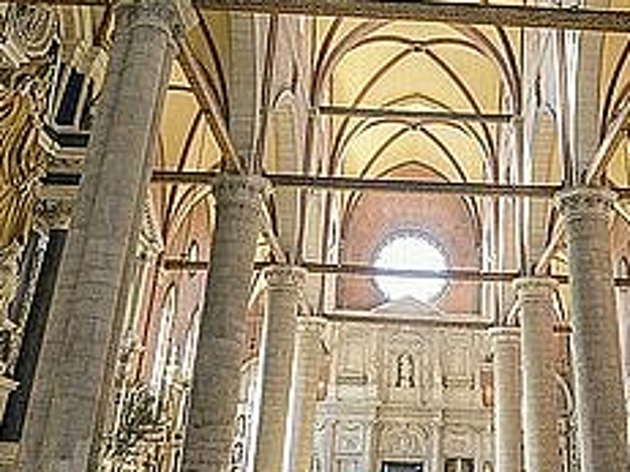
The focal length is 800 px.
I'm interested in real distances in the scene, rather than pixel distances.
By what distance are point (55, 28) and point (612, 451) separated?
1257 centimetres

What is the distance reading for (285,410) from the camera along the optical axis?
1851 cm

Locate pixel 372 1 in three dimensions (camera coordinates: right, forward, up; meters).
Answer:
(0.79, 10.49, 3.18)

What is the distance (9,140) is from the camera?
14634 millimetres

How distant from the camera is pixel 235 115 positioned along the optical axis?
1585 centimetres

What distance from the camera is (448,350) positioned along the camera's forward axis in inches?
1297

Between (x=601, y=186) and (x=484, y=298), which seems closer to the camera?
(x=601, y=186)

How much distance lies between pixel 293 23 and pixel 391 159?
14.8 metres

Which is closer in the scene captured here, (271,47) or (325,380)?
(271,47)

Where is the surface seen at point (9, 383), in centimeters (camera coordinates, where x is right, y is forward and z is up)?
(-546, 1598, -258)

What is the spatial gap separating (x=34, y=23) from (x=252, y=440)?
9.82 m

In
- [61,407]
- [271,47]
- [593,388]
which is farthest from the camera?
[271,47]

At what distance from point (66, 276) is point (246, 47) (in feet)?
27.2

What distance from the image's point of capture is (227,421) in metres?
13.5

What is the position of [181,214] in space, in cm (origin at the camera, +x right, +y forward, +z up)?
(-399, 2552, 78)

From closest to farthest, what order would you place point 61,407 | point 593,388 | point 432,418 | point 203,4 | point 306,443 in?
point 61,407 → point 203,4 → point 593,388 → point 306,443 → point 432,418

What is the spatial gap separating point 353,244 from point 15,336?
20.3 meters

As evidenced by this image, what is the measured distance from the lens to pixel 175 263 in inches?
886

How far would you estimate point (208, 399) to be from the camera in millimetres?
13492

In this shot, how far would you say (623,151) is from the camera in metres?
20.9

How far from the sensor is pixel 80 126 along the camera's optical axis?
16994mm

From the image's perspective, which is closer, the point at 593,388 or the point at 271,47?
the point at 593,388

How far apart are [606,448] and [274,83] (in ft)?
31.2
